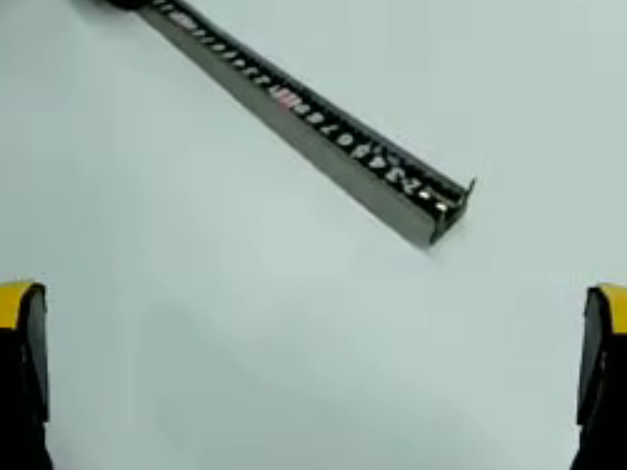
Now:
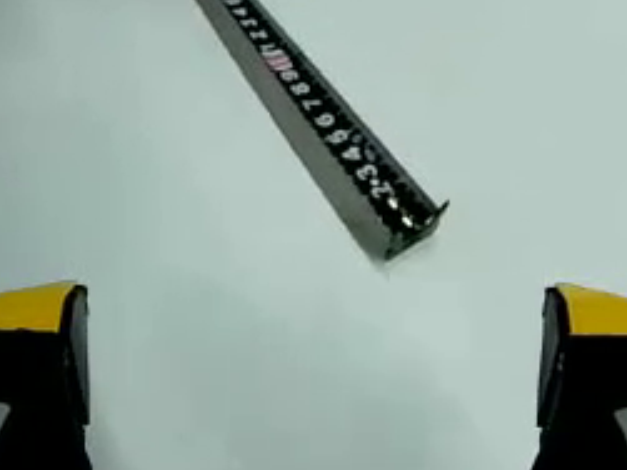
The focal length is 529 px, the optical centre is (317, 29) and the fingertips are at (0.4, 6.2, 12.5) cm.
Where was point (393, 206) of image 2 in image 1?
[426, 197]
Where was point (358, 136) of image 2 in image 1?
[378, 147]
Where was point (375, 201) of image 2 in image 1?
[411, 196]
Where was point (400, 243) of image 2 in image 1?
[442, 226]
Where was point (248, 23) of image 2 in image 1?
[249, 72]
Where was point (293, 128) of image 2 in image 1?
[315, 152]
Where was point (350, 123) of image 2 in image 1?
[369, 138]
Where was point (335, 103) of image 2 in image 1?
[350, 124]
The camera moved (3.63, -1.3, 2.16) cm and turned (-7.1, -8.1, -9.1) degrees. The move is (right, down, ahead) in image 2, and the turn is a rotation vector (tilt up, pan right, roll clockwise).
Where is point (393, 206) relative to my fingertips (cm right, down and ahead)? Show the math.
In image 1: (426, 197)
Lens distortion: small
Corrected for the turn = (426, 197) rotated by (7.1, 8.1, 9.1) degrees = (478, 153)
Shift in x = 478 - 393 = 85 px
Pixels from centre = 478 - 317 = 161 px
Depth = (focal length * move right - pixels from centre * move ahead) / shift = (529 * 3.63 - 161 * 2.16) / 85 = (1920.27 - 347.76) / 85 = 1572.51 / 85 = 18.5 cm
Right of the camera ≈ 2.8 cm
Down from the camera ≈ 6.5 cm
From the fingertips = (right, down, depth) - fingertips = (2.8, 6.5, 18.5) - (0.4, 6.2, 12.5) = (2.4, 0.3, 6.0) cm
Is that point where the fingertips would close? no
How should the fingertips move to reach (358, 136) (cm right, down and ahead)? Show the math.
In image 1: (378, 147)
Lens distortion: small
Corrected for the turn = (378, 147) rotated by (7.1, 8.1, 9.1) degrees = (439, 96)
Shift in x = 439 - 358 = 81 px
Pixels from centre = 439 - 317 = 122 px
Depth = (focal length * move right - pixels from centre * move ahead) / shift = (529 * 3.63 - 122 * 2.16) / 81 = (1920.27 - 263.52) / 81 = 1656.75 / 81 = 20.5 cm
Right of the camera = (x - centre x) * depth / focal length = (358 - 317) * 20.5 / 529 = 1.6 cm
Down from the camera = (y - centre y) * depth / focal length = (136 - 29) * 20.5 / 529 = 4.1 cm
From the fingertips = (right, down, depth) - fingertips = (1.6, 4.1, 20.5) - (0.4, 6.2, 12.5) = (1.2, -2.1, 8.0) cm
Is that point where the fingertips would close? no
